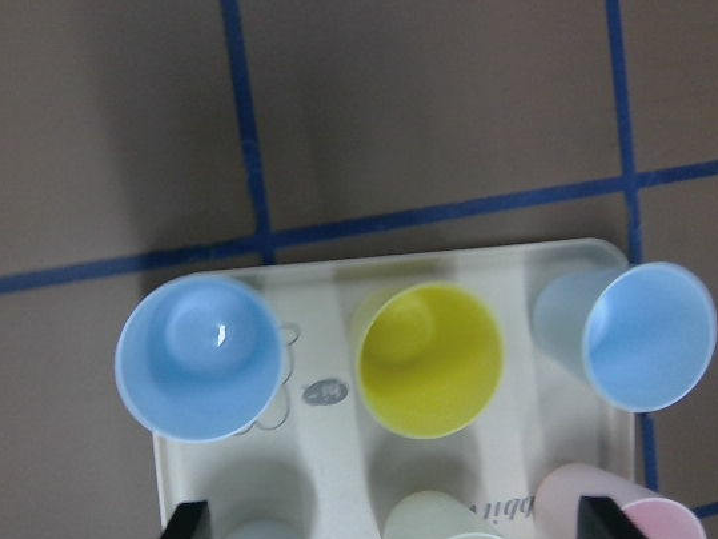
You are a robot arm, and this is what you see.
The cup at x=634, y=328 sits 26.6 cm from the gripper's fingertips.
